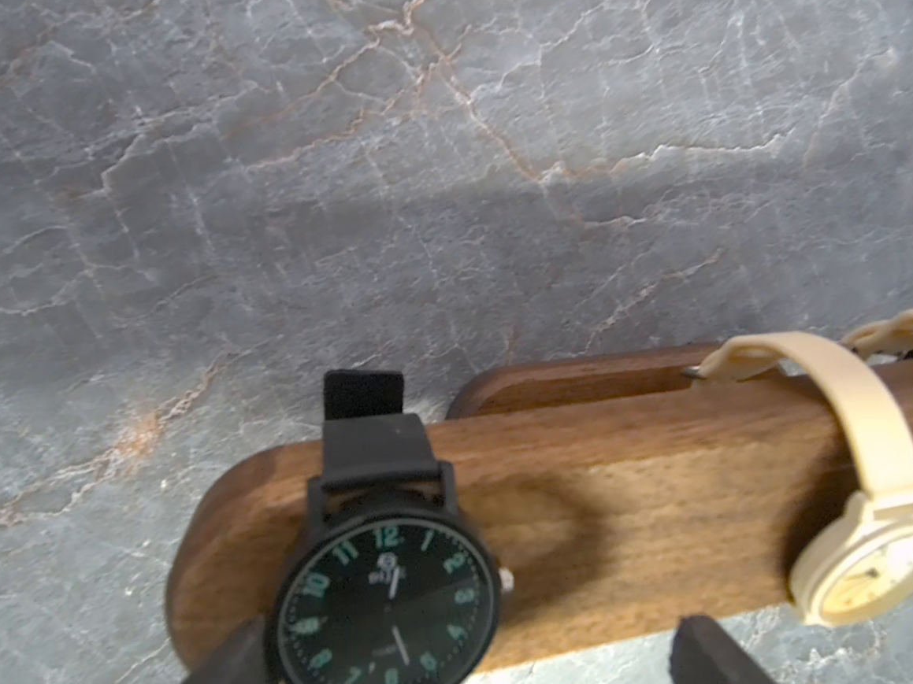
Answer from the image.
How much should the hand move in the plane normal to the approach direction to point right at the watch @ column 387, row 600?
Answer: 13 mm to the left, 14 mm up
